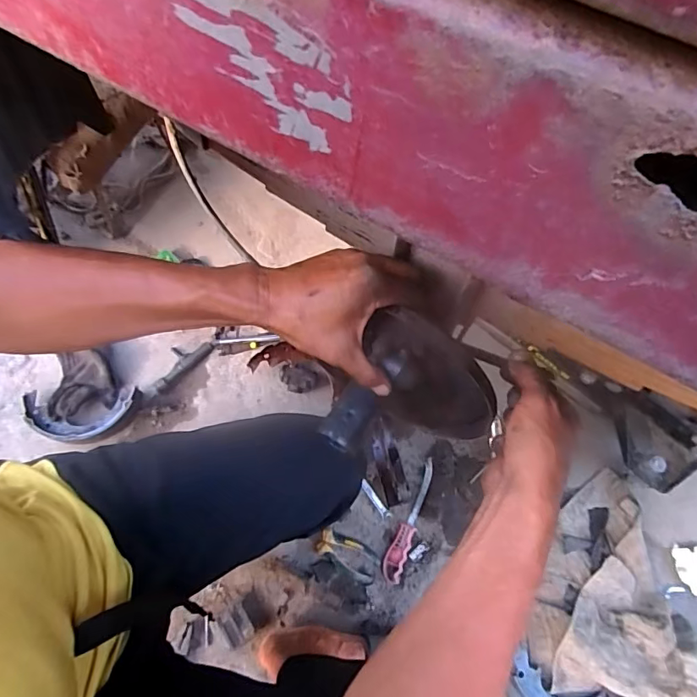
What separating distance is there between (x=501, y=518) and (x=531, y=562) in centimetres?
3.6

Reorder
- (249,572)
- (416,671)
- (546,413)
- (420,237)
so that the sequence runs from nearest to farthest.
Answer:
(420,237) → (416,671) → (546,413) → (249,572)

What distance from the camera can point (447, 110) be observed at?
80 millimetres

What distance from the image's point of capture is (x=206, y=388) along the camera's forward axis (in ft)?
3.06

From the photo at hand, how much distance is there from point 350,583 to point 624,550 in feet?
1.52

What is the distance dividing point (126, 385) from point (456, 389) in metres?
0.71

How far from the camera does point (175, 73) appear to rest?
0.359ft

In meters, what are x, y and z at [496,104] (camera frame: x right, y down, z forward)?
(0.023, -0.037, 0.075)

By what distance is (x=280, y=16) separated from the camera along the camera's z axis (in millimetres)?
83

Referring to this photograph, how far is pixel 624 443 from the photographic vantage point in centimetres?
80.4

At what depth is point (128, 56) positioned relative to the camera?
115mm

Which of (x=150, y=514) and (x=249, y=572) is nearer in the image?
(x=150, y=514)

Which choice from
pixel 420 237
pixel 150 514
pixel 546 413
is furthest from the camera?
pixel 150 514

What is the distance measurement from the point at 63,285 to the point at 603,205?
38.7 centimetres

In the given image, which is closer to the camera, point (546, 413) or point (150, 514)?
point (546, 413)

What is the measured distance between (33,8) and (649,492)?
0.99 meters

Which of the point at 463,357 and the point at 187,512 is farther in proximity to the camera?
the point at 187,512

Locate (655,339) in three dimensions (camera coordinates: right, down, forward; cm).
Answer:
(5.8, -0.2, 9.2)

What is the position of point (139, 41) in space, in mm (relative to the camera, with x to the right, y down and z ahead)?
(-46, -68, 108)

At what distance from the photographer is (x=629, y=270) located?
0.277ft

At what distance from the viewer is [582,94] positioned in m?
0.07

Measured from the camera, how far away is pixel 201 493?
0.62 metres

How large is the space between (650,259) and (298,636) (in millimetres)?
793
